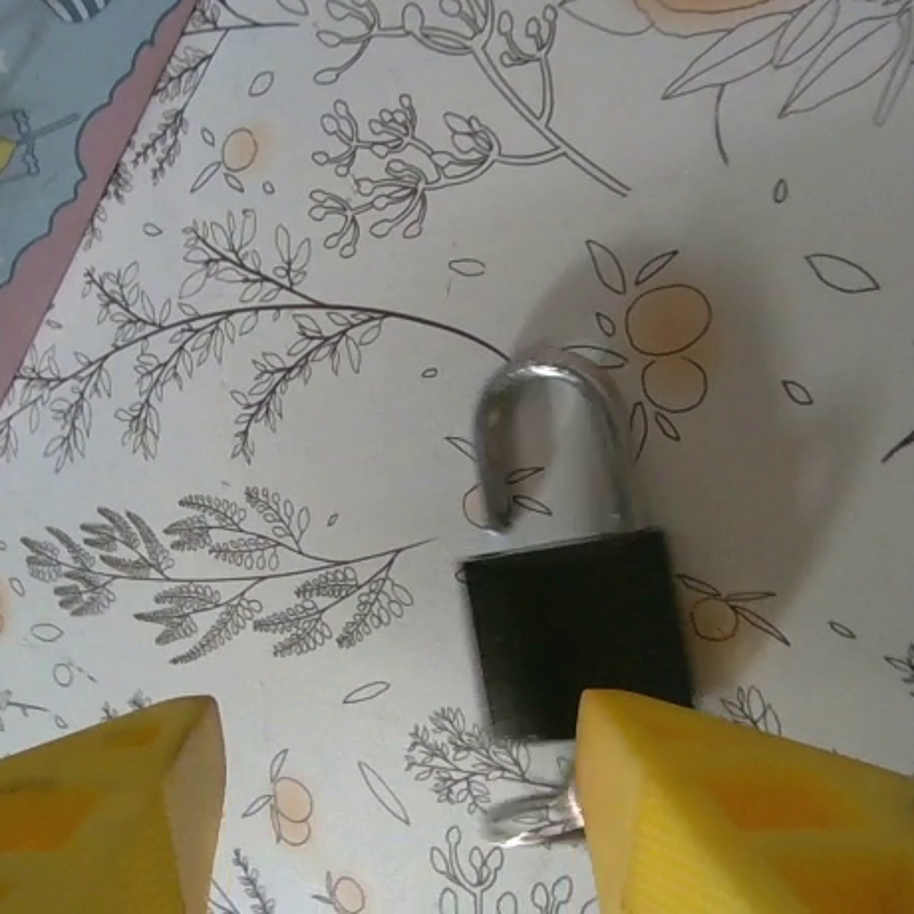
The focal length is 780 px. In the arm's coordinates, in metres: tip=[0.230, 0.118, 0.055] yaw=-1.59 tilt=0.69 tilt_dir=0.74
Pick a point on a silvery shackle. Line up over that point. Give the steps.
Silvery shackle: at (549, 434)
Where the gripper would land: (488, 677)
Offset right in the picture ~ 0.006 m
Offset up in the picture ~ 0.037 m
Picture right, in the arm's axes = (cos(yaw), sin(yaw)) = (cos(-1.59), sin(-1.59)) = (-0.019, -1.000)
Picture up, in the arm's axes = (-sin(yaw), cos(yaw)) = (1.000, -0.019)
Move = offset right * picture right + offset up * picture up = 0.006 * (-0.019, -1.000) + 0.037 * (1.000, -0.019) = (0.037, -0.007) m
New position = tip + move = (0.230, 0.118) + (0.037, -0.007) = (0.267, 0.111) m
Distance to move = sqrt(0.037**2 + (-0.007)**2) = 0.038 m
Lined up to begin with (within 0.02 m)? 0.038 >= 0.02, so no
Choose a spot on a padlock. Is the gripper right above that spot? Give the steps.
Padlock: at (575, 626)
Where the gripper would land: (488, 677)
Offset right in the picture ~ 0.013 m
Offset up in the picture ~ 0.008 m
Picture right, in the arm's axes = (cos(yaw), sin(yaw)) = (cos(-1.59), sin(-1.59)) = (-0.019, -1.000)
Picture up, in the arm's axes = (-sin(yaw), cos(yaw)) = (1.000, -0.019)
Move = offset right * picture right + offset up * picture up = 0.013 * (-0.019, -1.000) + 0.008 * (1.000, -0.019) = (0.008, -0.013) m
New position = tip + move = (0.230, 0.118) + (0.008, -0.013) = (0.238, 0.105) m
Distance to move = sqrt(0.008**2 + (-0.013)**2) = 0.015 m
Lined up (within 0.02 m)? 0.015 < 0.02, so yes
